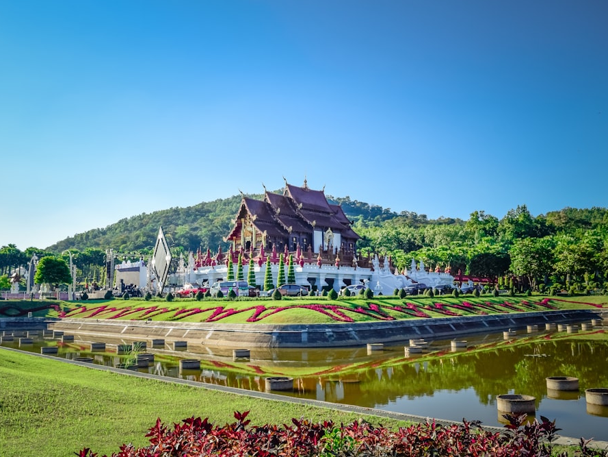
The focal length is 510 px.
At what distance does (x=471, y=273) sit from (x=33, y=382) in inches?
2896

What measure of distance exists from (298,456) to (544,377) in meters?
15.9

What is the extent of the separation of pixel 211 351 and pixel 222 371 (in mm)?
8036

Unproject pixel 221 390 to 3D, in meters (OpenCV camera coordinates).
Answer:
(-2.40, 4.74, 14.99)

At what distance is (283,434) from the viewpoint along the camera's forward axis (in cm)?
791

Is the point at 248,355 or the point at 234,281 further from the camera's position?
the point at 234,281

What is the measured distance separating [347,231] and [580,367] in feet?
150

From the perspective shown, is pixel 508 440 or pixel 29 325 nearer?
pixel 508 440

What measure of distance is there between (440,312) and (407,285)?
16.2 metres

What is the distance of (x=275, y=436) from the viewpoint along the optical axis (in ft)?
25.7

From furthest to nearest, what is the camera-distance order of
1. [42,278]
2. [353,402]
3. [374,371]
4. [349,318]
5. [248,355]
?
[42,278], [349,318], [248,355], [374,371], [353,402]

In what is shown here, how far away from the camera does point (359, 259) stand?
58.9 metres

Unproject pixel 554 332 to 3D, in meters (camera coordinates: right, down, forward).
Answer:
(19.33, 8.04, 40.11)

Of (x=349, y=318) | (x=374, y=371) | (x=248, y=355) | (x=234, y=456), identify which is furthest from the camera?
(x=349, y=318)

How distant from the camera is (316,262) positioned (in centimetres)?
5262

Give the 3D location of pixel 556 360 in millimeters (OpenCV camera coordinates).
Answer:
(11874, 6219, 24436)

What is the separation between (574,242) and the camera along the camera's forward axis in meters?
76.6

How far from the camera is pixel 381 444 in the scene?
7727 mm

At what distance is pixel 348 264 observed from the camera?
5649cm

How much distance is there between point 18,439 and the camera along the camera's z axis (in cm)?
947

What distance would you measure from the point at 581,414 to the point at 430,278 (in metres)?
50.6

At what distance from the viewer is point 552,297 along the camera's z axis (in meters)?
60.6

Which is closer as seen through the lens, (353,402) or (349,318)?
(353,402)
